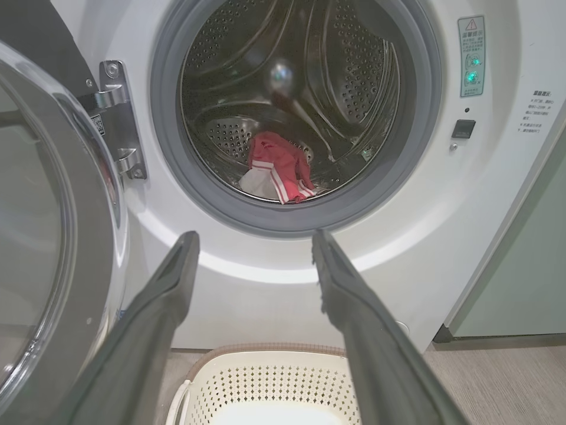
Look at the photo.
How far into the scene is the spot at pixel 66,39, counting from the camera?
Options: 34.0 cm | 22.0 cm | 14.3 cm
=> 22.0 cm
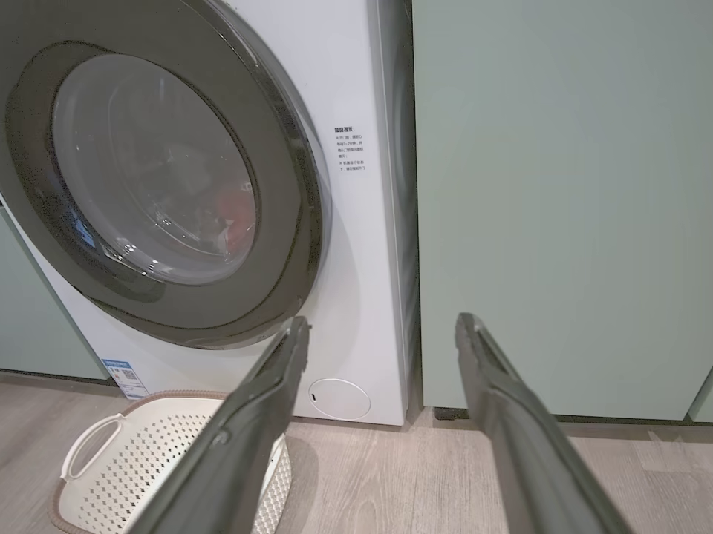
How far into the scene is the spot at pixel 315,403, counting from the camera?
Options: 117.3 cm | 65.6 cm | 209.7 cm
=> 65.6 cm
